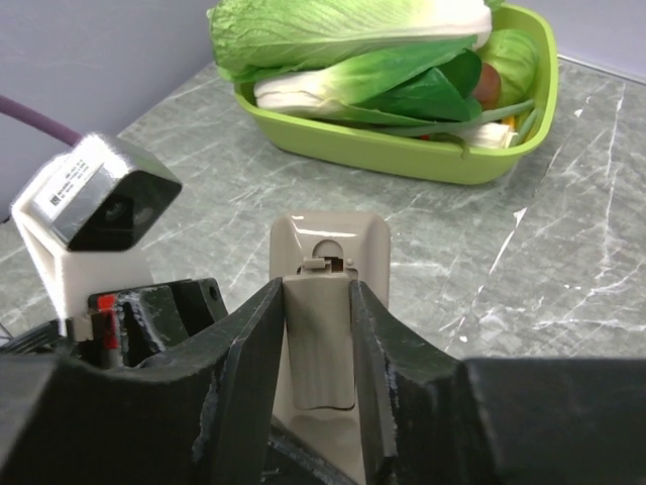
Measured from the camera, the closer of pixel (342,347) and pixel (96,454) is pixel (96,454).
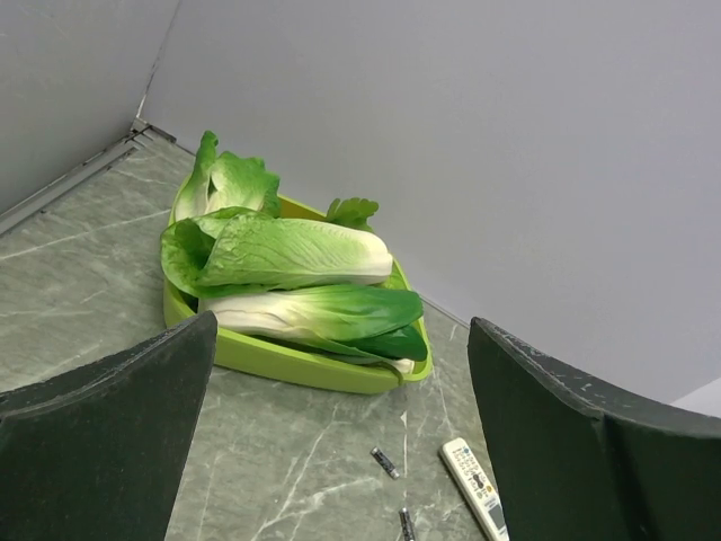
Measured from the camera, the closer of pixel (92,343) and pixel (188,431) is pixel (188,431).
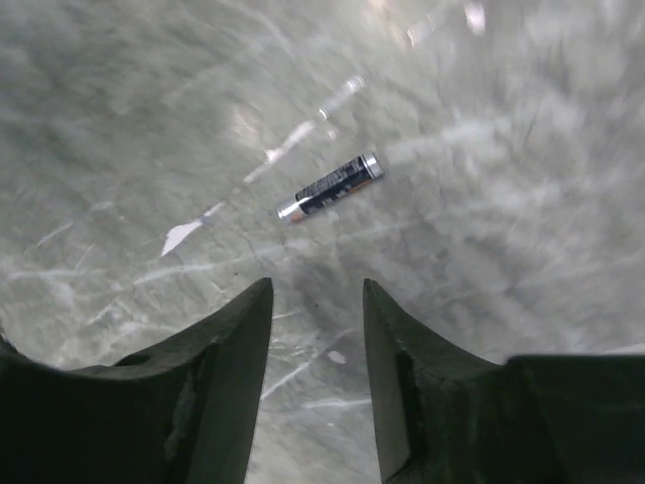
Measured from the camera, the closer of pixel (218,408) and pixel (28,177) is pixel (218,408).
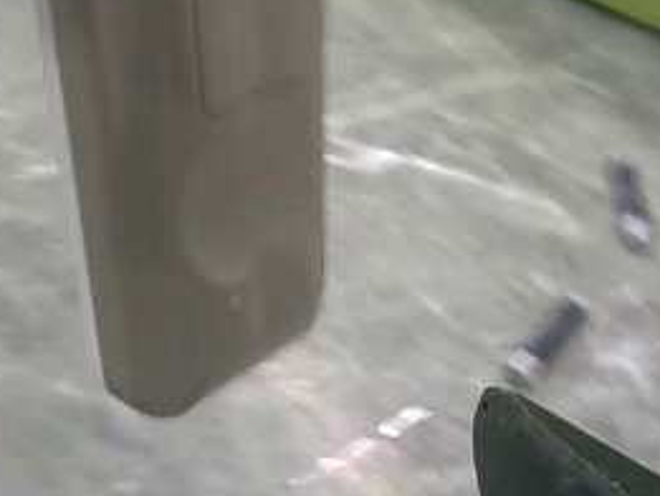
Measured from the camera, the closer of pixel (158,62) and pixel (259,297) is pixel (158,62).
